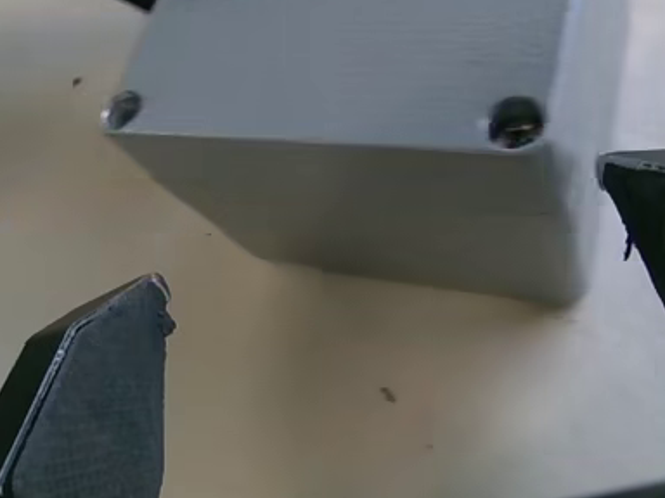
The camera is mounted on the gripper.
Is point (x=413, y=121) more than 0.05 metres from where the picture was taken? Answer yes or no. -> Yes.
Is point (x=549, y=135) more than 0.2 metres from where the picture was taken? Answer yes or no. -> No.
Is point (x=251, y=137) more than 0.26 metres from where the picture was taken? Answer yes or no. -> No.
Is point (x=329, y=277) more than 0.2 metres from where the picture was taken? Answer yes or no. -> No.
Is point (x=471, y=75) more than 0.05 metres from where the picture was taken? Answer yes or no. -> Yes.
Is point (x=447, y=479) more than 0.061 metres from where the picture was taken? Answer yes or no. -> Yes.
